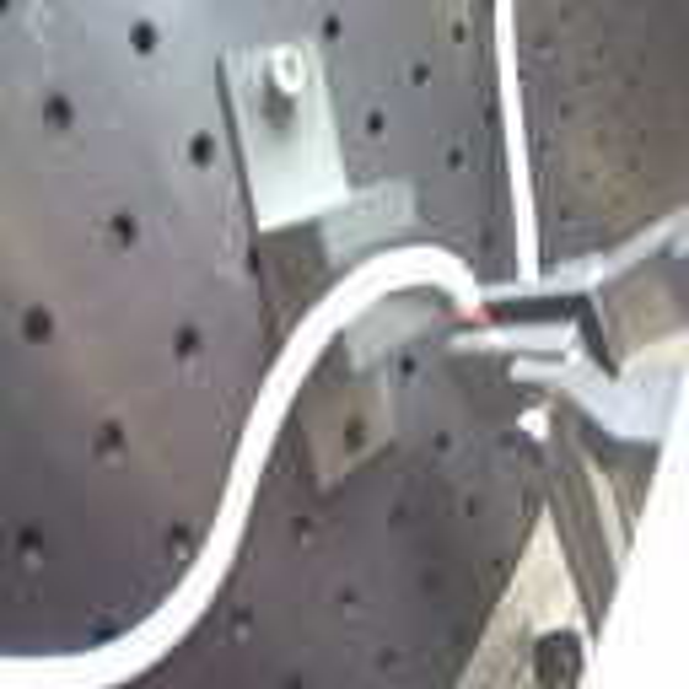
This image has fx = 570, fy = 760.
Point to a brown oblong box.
not in frame
I'd like the distance from the camera to the fixture at (331, 255). Roughly is fine.
12 cm
what is distance of point (61, 228) to the camera
Roughly is fine.
11 cm
